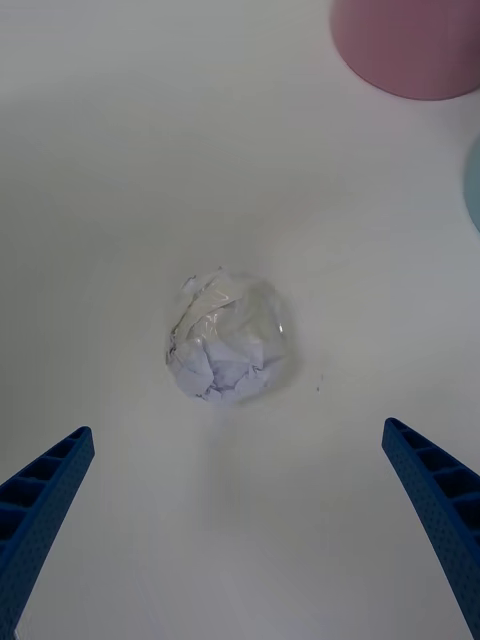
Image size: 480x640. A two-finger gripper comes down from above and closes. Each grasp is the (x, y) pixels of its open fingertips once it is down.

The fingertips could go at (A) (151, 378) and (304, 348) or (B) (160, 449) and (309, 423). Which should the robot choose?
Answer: A

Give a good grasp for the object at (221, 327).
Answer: [[150, 351], [300, 335]]

